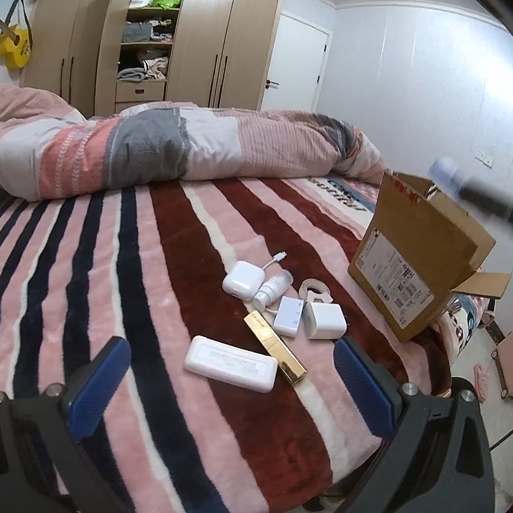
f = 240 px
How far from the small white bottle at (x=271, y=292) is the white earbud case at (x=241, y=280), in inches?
1.5
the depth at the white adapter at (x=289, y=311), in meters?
0.272
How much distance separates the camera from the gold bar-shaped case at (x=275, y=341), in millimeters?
242
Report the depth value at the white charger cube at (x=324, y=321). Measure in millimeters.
252
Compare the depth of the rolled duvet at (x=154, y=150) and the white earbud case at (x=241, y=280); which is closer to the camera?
white earbud case
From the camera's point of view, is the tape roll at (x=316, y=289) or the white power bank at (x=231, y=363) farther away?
tape roll
